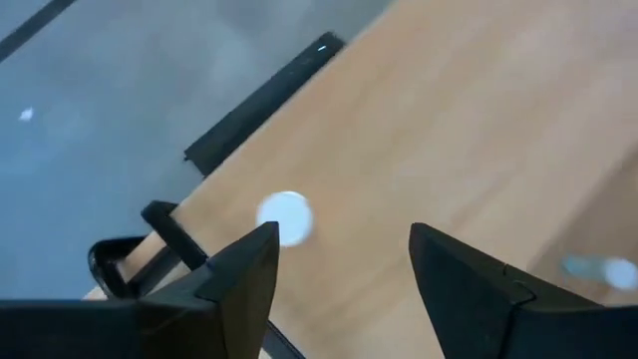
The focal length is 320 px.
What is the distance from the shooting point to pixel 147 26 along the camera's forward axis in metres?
1.128

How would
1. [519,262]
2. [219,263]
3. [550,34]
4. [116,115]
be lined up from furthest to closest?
1. [116,115]
2. [550,34]
3. [519,262]
4. [219,263]

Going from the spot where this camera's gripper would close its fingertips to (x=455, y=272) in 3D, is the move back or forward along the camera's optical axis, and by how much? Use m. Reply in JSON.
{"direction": "back", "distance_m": 0.031}

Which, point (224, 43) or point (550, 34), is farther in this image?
point (224, 43)

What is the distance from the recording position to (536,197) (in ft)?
0.724

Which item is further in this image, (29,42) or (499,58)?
(29,42)

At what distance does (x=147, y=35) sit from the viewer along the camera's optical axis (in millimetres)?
1124

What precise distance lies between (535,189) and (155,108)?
45.18 inches

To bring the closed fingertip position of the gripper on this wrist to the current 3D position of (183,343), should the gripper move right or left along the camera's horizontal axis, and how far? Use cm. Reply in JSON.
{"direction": "left", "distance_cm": 2.9}

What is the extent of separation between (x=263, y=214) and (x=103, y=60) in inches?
48.59

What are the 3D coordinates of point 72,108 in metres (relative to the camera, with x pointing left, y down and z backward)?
(0.847, -0.252, -1.087)

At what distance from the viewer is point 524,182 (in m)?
0.222

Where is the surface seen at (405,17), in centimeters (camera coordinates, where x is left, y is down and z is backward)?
(-6.3, -12.3, -24.0)

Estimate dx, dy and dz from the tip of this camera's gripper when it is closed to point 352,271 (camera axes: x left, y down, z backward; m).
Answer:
(-0.011, 0.040, -0.105)

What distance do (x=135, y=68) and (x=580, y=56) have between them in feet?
4.085

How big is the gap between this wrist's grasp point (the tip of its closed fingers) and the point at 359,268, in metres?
0.113

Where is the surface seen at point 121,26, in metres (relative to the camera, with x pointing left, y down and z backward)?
(0.708, -0.552, -1.131)

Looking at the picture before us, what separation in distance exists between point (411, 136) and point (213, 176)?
0.141 meters

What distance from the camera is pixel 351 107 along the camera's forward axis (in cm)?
23.0

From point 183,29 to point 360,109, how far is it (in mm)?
1138

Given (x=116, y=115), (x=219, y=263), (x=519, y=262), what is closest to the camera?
(x=219, y=263)

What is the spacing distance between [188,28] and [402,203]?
1.181 metres

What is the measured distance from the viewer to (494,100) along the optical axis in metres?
0.230

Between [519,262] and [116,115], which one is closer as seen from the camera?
[519,262]

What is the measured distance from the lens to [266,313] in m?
0.090

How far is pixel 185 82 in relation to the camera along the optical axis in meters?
1.100

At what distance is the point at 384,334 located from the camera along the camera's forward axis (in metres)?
0.209
